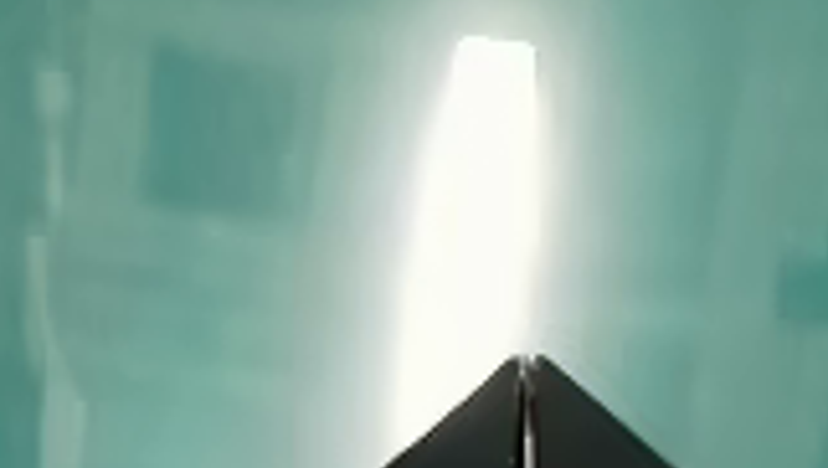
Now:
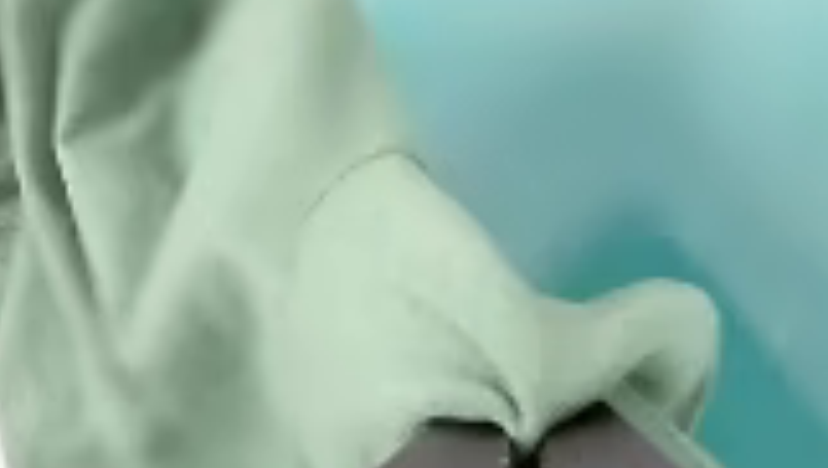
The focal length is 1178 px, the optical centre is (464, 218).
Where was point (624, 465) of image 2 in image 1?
on the gripper
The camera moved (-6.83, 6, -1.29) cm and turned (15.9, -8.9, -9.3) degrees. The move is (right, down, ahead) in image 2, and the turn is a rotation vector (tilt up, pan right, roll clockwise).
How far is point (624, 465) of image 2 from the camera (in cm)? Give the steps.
In image 1: it moves with the camera, so can't triangulate
Depth by eye ≈ 12.8 cm
